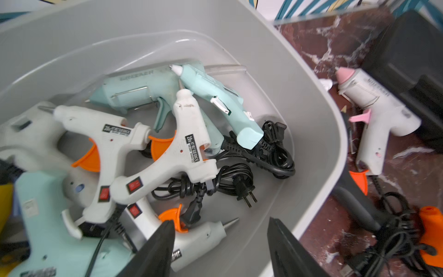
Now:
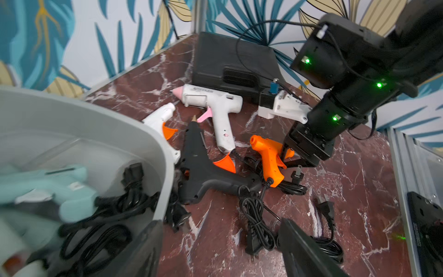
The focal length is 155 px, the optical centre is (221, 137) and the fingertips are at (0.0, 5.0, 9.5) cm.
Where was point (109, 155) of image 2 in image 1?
[256, 98]
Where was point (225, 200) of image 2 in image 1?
[335, 214]
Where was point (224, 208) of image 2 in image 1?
[331, 221]
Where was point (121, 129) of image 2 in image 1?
[299, 86]
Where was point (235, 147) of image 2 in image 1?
[379, 174]
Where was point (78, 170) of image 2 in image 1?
[239, 98]
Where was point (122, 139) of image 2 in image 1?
[285, 94]
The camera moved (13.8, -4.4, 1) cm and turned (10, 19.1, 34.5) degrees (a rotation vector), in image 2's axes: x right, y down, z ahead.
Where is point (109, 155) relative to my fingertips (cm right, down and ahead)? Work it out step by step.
Same point in image 1: (256, 98)
Lens distortion: small
Without the rotation = (256, 98) rotated by (-10, -19.1, -34.5) degrees = (187, 127)
Parallax in x = 187 - 109 = 78 px
Pixels from centre = 187 - 221 = -34 px
Depth = (focal length * move right - pixels from centre * move ahead) / parallax = (155 * 13.8 - (-34) * 1) / 78 = (2139 - (-34)) / 78 = 2173 / 78 = 27.9 cm
Right of the camera: about -20.2 cm
Down from the camera: about 3.0 cm
Offset = (right, down, depth) - fingertips = (-20.2, 3.0, 27.9) - (0.0, 5.0, 9.5) = (-20.2, -2.0, 18.4) cm
Is that point where the fingertips would close? no
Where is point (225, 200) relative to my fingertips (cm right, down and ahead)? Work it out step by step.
Same point in image 1: (335, 214)
Lens distortion: small
Without the rotation = (335, 214) rotated by (-10, -19.1, -34.5) degrees = (301, 173)
Parallax in x = 301 - 225 = 76 px
Pixels from centre = 301 - 221 = 80 px
Depth = (focal length * move right - pixels from centre * move ahead) / parallax = (155 * 13.8 - 80 * 1) / 76 = (2139 - 80) / 76 = 2059 / 76 = 27.1 cm
Right of the camera: about 0.8 cm
Down from the camera: about 10.2 cm
Offset = (right, down, depth) - fingertips = (0.8, 10.2, 27.1) - (0.0, 5.0, 9.5) = (0.8, 5.2, 17.6) cm
Is that point where the fingertips would close? no
